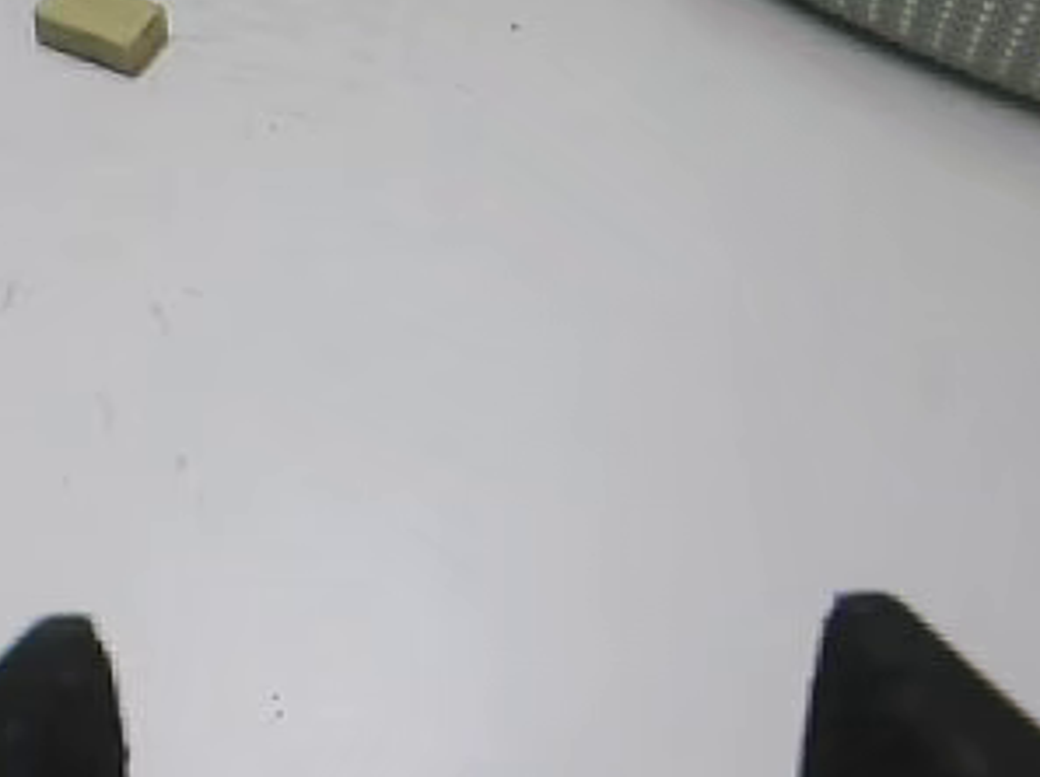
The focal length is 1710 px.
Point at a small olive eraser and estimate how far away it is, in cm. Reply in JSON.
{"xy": [89, 19], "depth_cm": 49.3}
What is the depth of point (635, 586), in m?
0.401
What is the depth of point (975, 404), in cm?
44.3
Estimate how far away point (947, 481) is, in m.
0.427
